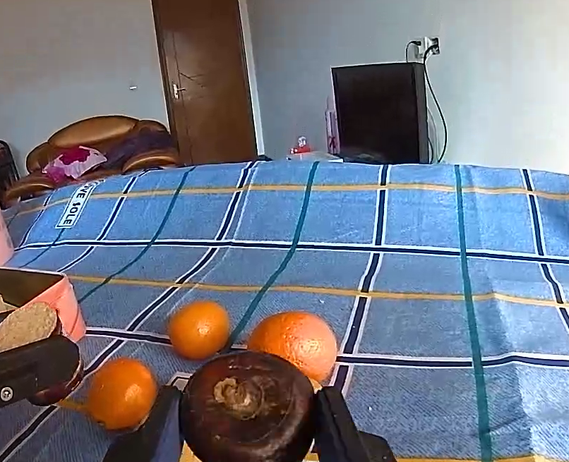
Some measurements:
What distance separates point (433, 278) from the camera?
0.329 m.

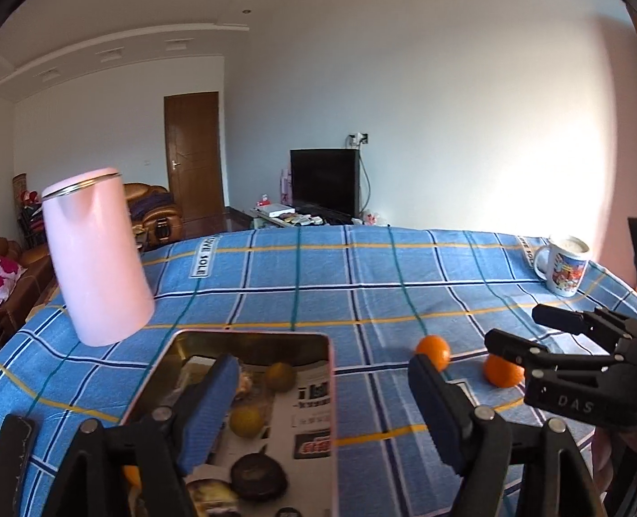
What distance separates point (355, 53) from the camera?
1.505 m.

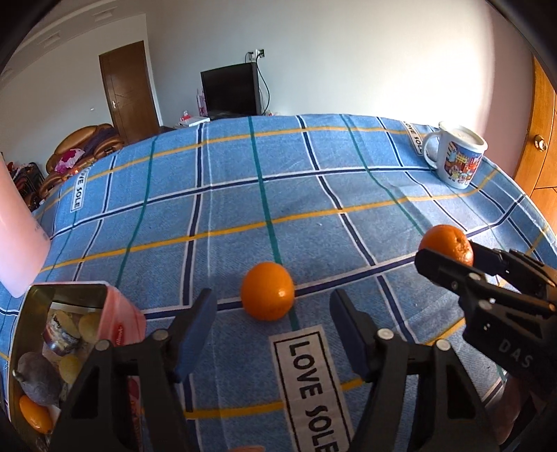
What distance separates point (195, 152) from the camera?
0.270 m.

